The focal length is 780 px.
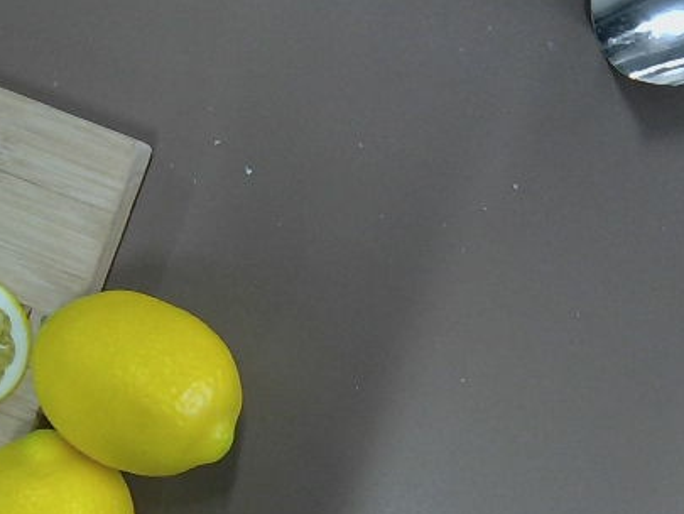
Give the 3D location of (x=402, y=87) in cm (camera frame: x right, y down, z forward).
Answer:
(2.7, -7.6, 35.0)

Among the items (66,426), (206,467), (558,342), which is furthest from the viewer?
(206,467)

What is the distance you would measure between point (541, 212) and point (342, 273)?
0.303ft

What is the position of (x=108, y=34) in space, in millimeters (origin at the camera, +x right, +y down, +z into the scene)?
(-107, -102, 372)

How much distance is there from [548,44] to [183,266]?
19.1cm

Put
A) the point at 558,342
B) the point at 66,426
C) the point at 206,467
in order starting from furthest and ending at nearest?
the point at 206,467, the point at 558,342, the point at 66,426

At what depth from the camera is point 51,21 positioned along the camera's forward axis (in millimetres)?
377

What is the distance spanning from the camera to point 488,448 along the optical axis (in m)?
0.34

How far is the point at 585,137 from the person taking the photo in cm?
33.6

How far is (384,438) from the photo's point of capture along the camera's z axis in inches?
13.54

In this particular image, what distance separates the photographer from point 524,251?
338 millimetres

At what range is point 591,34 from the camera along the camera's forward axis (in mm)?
337

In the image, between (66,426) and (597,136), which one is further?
(597,136)

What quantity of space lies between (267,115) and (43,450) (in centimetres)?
17.0

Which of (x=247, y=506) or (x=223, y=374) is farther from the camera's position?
(x=247, y=506)

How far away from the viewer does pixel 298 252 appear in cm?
35.4

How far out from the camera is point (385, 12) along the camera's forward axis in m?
0.35

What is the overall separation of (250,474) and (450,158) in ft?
0.55

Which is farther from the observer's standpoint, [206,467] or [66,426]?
[206,467]

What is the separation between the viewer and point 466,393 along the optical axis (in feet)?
1.11

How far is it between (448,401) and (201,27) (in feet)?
0.67

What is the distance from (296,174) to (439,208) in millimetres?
67

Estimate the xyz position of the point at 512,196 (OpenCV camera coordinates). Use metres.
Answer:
(0.075, -0.027, 0.340)
